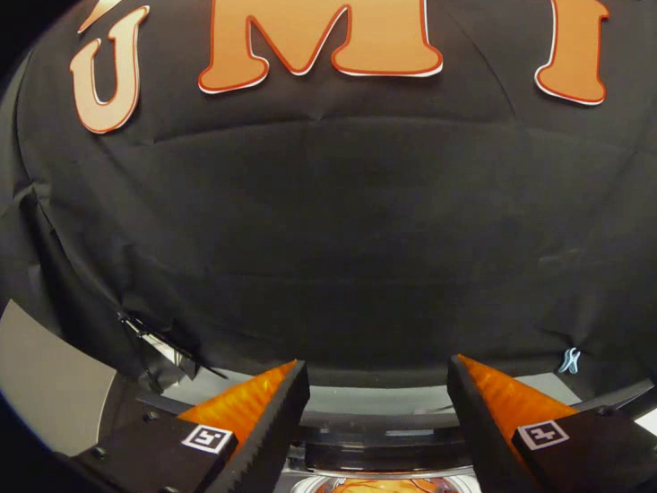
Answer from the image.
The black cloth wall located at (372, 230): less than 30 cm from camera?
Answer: no
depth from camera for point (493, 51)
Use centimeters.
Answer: 29.6 cm
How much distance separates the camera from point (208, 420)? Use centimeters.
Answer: 8.4 cm
